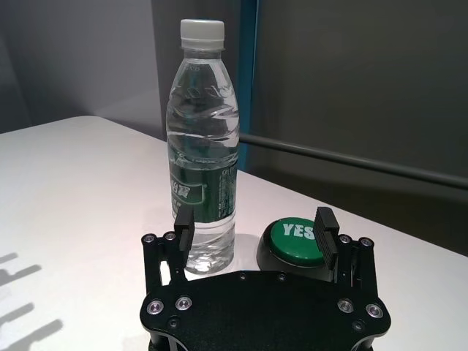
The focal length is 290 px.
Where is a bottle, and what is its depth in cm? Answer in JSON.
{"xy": [202, 117], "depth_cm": 20.7}
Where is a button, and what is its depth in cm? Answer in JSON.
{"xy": [293, 239], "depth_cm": 28.8}
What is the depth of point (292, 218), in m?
0.312
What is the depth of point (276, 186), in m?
0.454
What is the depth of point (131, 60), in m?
0.593
